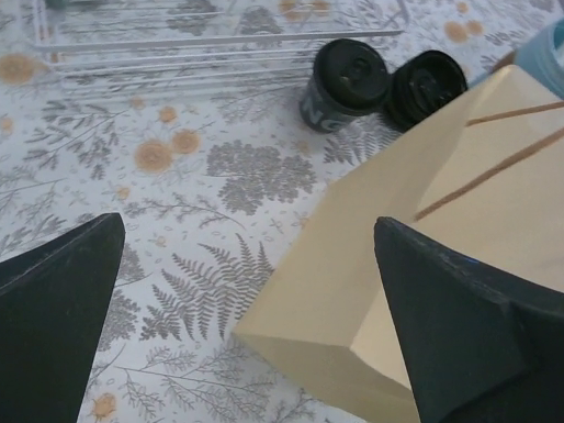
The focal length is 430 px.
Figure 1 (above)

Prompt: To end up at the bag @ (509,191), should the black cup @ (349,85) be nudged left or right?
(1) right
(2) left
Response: 1

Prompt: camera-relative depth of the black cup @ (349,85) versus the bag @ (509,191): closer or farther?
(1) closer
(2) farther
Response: 2

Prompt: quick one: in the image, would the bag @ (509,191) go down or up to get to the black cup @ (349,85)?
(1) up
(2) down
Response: 1

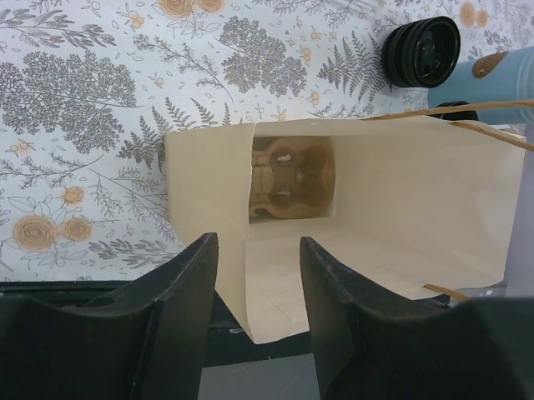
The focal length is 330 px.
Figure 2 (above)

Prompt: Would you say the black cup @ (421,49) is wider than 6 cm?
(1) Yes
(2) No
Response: 1

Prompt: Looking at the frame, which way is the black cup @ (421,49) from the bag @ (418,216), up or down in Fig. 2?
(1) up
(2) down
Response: 1

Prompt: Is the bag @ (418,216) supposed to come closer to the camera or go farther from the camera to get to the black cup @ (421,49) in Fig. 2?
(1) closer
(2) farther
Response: 2

